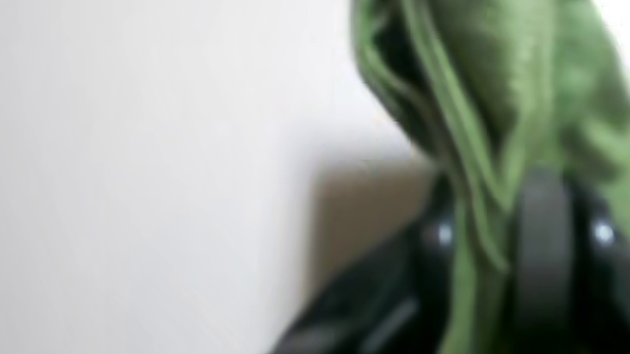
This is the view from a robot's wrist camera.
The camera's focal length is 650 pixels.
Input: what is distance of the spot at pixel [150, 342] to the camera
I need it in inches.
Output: 6.4
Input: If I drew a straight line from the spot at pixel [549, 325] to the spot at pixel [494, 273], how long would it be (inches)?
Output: 0.5
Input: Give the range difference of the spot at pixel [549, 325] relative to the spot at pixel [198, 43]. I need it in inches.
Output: -4.0
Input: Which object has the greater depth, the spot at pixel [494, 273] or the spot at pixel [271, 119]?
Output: spot at pixel [271, 119]
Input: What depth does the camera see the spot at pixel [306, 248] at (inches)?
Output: 6.5
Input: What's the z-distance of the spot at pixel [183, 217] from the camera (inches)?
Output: 6.9
